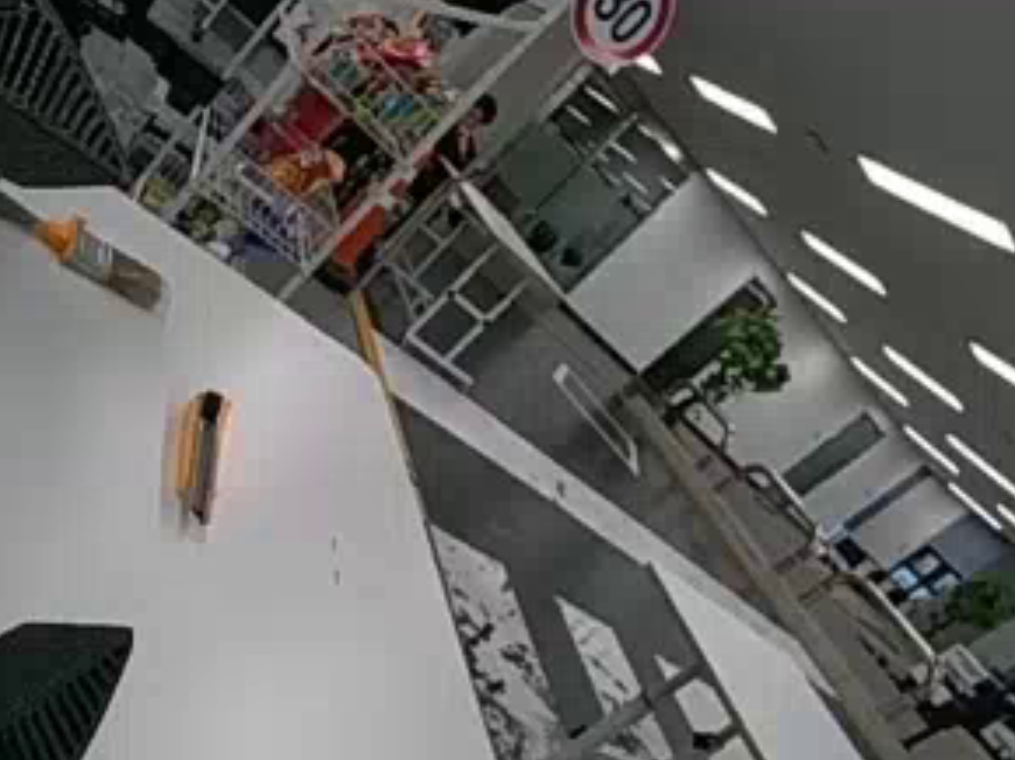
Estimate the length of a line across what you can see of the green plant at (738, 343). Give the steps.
Actual size ≈ 71.8 cm
Endpoints: (732, 315), (749, 390)
Size in pixels = √((749 − 732)² + (390 − 315)²) = 77 px
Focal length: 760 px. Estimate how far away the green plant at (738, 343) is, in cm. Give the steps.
Distance from the camera = focal length × actual size ÷ size in pixels = 760 × 71.8 ÷ 77 = 708.7 cm
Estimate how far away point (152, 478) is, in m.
0.52
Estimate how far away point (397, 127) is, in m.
1.32
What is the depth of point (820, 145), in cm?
535.1
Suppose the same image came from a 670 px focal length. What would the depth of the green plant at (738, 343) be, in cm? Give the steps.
Distance from the camera = focal length × actual size ÷ size in pixels = 670 × 71.8 ÷ 77 = 624.8 cm
